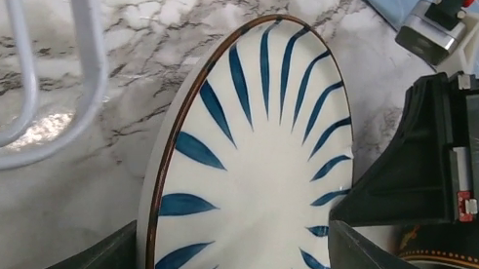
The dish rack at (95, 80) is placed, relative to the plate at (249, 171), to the left in this shot.
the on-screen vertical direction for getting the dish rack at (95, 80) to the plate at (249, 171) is down
